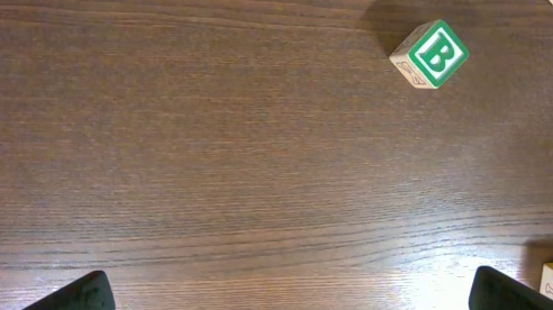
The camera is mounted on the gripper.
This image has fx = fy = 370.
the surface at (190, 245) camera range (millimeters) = 264
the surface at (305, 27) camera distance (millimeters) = 240
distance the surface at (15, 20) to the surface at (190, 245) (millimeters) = 180
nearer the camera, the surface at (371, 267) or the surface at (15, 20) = surface at (15, 20)
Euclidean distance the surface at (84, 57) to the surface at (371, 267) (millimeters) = 248
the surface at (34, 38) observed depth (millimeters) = 233
